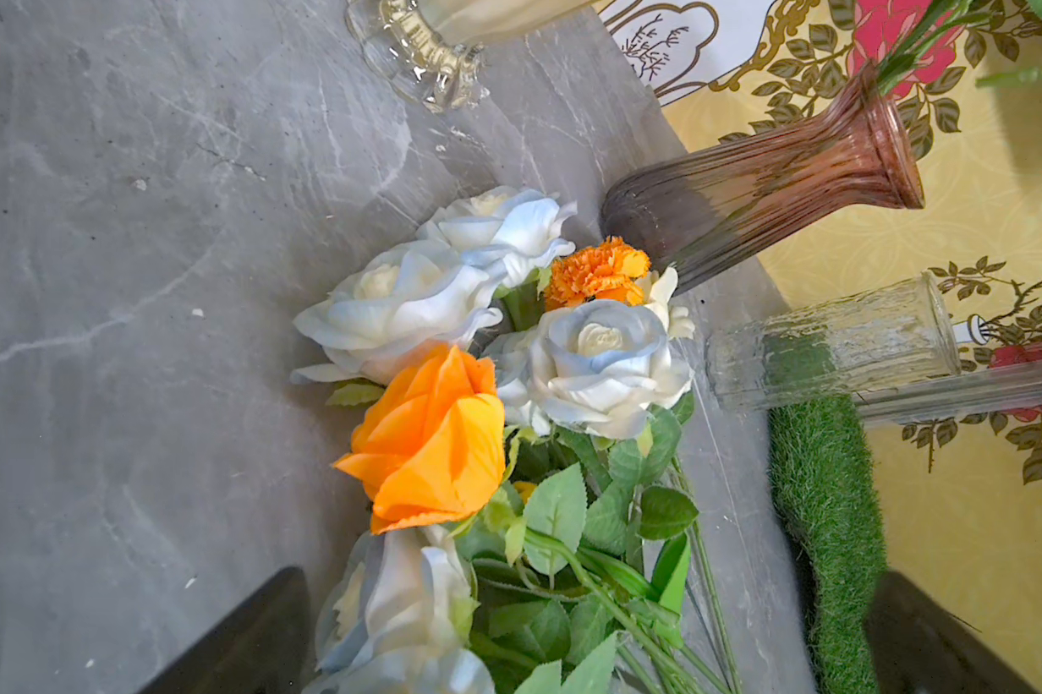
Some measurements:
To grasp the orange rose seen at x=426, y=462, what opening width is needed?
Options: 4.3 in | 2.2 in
2.2 in
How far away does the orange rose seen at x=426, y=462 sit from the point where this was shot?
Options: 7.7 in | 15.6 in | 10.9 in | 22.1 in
7.7 in
